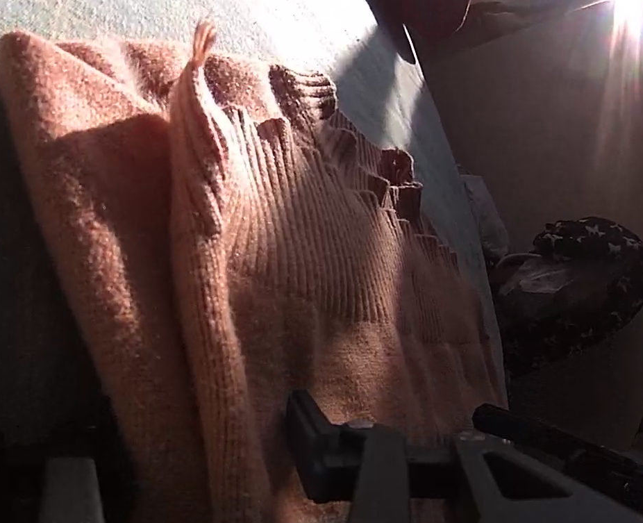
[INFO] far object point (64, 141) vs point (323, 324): Point (323, 324)
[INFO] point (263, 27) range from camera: 0.312 metres
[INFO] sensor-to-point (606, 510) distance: 0.068 metres
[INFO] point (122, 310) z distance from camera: 0.104 metres
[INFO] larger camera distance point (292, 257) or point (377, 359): Point (377, 359)
